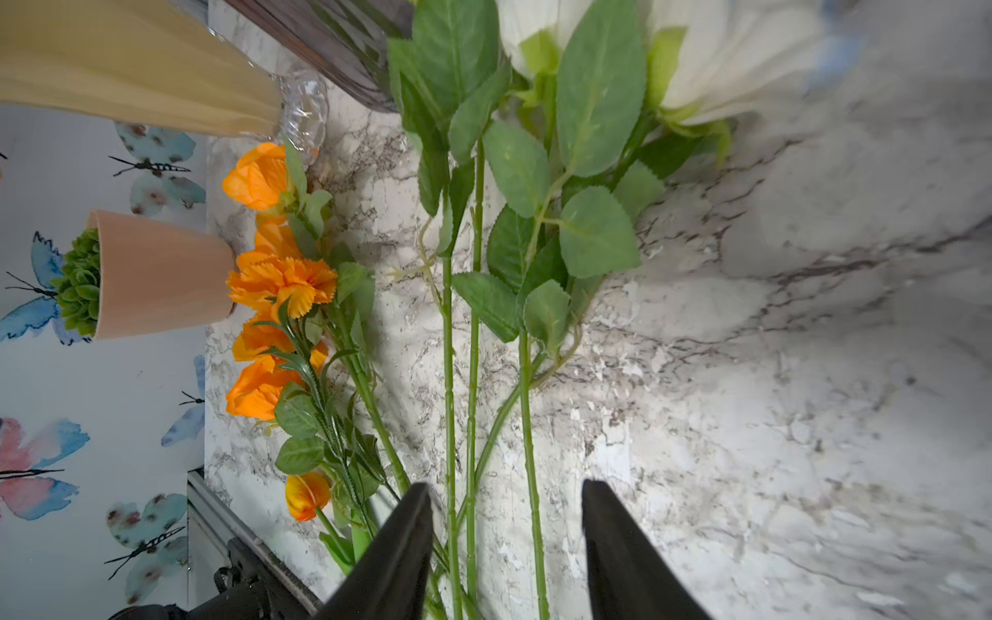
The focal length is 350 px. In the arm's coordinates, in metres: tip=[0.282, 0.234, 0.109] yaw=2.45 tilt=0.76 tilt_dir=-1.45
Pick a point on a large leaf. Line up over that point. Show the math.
Large leaf: pixel (491, 300)
Going straight down, the gripper lands at: (614, 419)
Error right in the picture ≈ -0.056 m
Error up in the picture ≈ 0.057 m
Picture right, in the arm's axes = (cos(yaw), sin(yaw)) = (cos(2.45), sin(2.45)) = (-0.770, 0.638)
Picture up, in the arm's axes = (-sin(yaw), cos(yaw)) = (-0.638, -0.770)
Move = error right * picture right + error up * picture up = -0.056 * (-0.770, 0.638) + 0.057 * (-0.638, -0.770) = (0.007, -0.080) m
Target = tip + move = (0.282, 0.234) + (0.007, -0.080) = (0.289, 0.154) m
Distance to move = sqrt(0.007^2 + (-0.080)^2) = 0.080 m
Lined up before moving (within 0.02 m)? 0.080 >= 0.02, so no
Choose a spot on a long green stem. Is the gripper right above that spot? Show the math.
Long green stem: pixel (446, 261)
Going straight down, the gripper lands at: (614, 419)
Error right in the picture ≈ -0.085 m
Error up in the picture ≈ 0.078 m
Picture right, in the arm's axes = (cos(yaw), sin(yaw)) = (cos(2.45), sin(2.45)) = (-0.770, 0.638)
Picture up, in the arm's axes = (-sin(yaw), cos(yaw)) = (-0.638, -0.770)
Move = error right * picture right + error up * picture up = -0.085 * (-0.770, 0.638) + 0.078 * (-0.638, -0.770) = (0.016, -0.114) m
Target = tip + move = (0.282, 0.234) + (0.016, -0.114) = (0.298, 0.120) m
Distance to move = sqrt(0.016^2 + (-0.114)^2) = 0.115 m
Lined up (within 0.02 m)? 0.115 >= 0.02, so no
